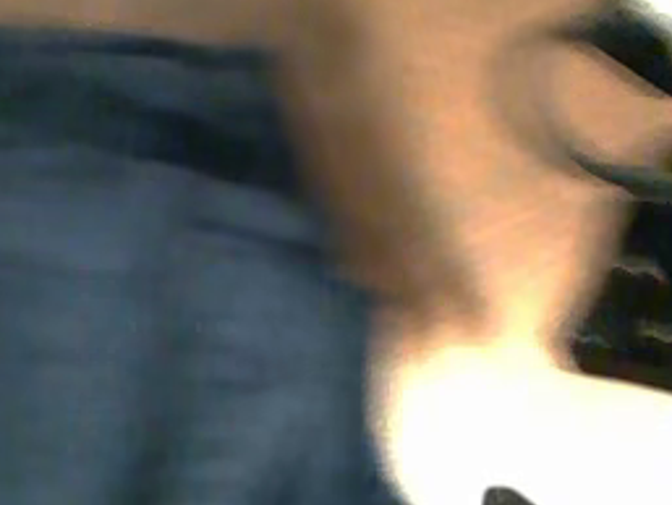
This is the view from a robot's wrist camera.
[request] Which is farther out, pixel (487,40) or pixel (241,142)?
Options: pixel (241,142) | pixel (487,40)
[reply] pixel (487,40)
[request] Camera distance of pixel (338,35)?
Options: 71 centimeters | 34 centimeters
[reply] 34 centimeters
[request] Distance of pixel (367,346) from the lens?
Options: 45 centimeters | 21 centimeters | 31 centimeters
[reply] 31 centimeters
[request] How far away does pixel (398,490) sit from the point where this was shot?
Options: 21 centimeters | 30 centimeters
[reply] 30 centimeters
[request] How far does pixel (364,417) lie from the point of view of this shot?
Options: 21 centimeters | 9 centimeters | 30 centimeters | 14 centimeters
[reply] 30 centimeters
[request] the depth at pixel (390,453)?
Options: 61 centimeters | 30 centimeters | 249 centimeters | 124 centimeters
[reply] 30 centimeters
